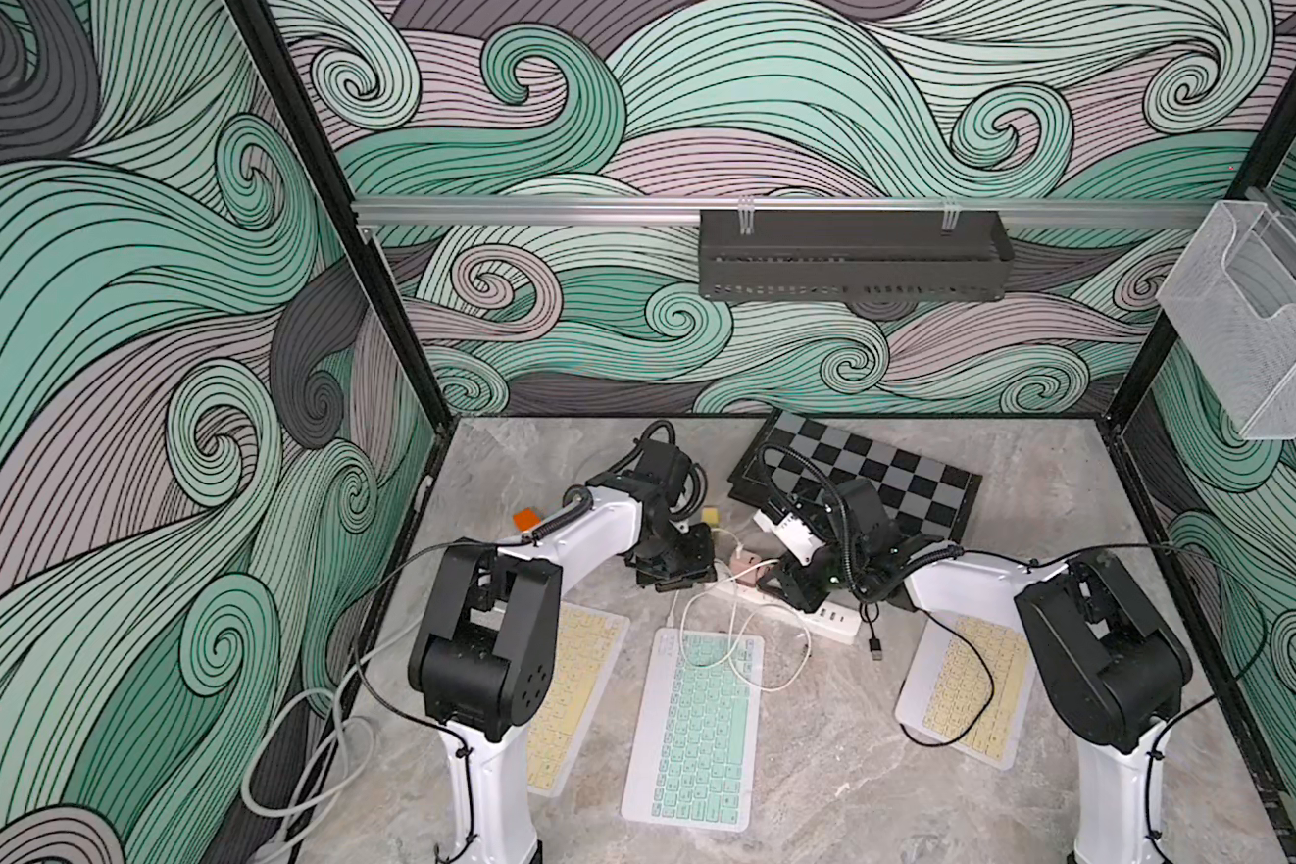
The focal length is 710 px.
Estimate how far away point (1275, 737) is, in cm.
91.7
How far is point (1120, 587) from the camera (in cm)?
55.8
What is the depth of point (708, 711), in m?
0.903
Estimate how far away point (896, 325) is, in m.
1.155
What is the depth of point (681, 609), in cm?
97.8
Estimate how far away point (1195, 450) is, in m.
1.082
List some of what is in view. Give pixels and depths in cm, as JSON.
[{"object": "green white keyboard", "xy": [697, 758], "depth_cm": 86.5}]
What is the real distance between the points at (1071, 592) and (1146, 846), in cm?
24.1
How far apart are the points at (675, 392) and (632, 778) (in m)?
0.637
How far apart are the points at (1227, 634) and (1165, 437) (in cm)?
31.9
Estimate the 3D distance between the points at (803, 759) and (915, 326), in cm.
68.5
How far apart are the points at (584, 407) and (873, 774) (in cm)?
76.9
